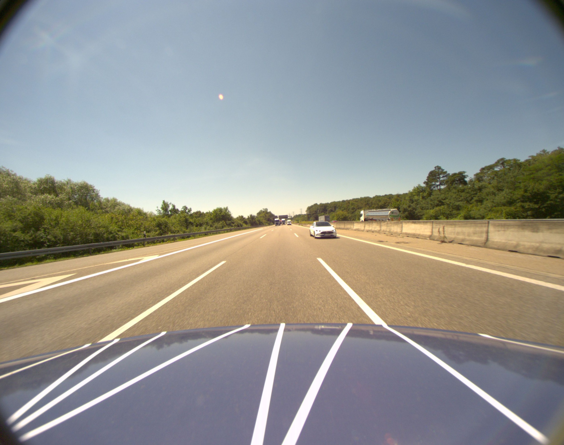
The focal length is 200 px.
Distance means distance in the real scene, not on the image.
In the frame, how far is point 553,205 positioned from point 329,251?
40041mm

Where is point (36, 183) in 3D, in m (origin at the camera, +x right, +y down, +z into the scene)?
(-36.48, -6.09, 29.35)

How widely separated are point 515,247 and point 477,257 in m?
1.45

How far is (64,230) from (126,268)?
10.2m

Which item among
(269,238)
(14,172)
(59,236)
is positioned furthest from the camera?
(14,172)

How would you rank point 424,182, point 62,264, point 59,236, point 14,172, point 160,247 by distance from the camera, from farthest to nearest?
1. point 424,182
2. point 14,172
3. point 160,247
4. point 59,236
5. point 62,264

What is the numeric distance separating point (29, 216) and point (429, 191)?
9555 centimetres

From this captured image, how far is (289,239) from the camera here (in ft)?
60.7

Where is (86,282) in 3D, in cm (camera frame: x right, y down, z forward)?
(-654, 190, 657)

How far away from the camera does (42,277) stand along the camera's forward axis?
7.34 m

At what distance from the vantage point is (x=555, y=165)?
1210 inches

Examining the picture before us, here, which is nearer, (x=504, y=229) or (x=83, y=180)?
(x=504, y=229)

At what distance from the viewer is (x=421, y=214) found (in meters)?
54.9

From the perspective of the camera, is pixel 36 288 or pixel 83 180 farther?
pixel 83 180

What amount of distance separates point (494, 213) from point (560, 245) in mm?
36306

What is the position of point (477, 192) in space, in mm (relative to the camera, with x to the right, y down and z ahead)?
(44747, -7329, 45492)

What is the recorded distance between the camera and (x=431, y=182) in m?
74.9

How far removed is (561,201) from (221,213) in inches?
2545

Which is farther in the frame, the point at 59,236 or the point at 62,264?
the point at 59,236

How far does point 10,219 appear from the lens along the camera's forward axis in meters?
12.8

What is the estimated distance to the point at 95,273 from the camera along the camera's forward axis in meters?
7.54

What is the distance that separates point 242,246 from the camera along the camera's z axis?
1409 cm

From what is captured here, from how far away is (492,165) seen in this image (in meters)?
63.9
